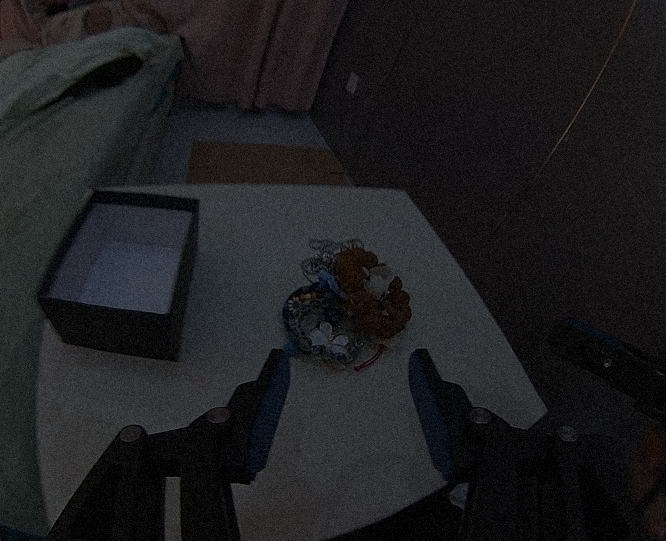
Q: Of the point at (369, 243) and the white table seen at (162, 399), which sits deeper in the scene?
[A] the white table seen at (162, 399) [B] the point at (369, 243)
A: [B] the point at (369, 243)
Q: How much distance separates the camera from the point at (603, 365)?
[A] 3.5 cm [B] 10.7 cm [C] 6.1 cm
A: [B] 10.7 cm
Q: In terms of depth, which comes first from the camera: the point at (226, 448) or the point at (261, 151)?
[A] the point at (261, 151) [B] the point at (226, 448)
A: [B] the point at (226, 448)
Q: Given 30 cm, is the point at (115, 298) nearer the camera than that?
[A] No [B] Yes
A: [B] Yes
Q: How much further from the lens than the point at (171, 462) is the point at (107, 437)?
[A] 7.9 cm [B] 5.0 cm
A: [A] 7.9 cm
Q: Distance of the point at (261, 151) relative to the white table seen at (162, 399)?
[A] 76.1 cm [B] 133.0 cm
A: [B] 133.0 cm
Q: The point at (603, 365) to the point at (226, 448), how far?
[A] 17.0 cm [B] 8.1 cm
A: [A] 17.0 cm
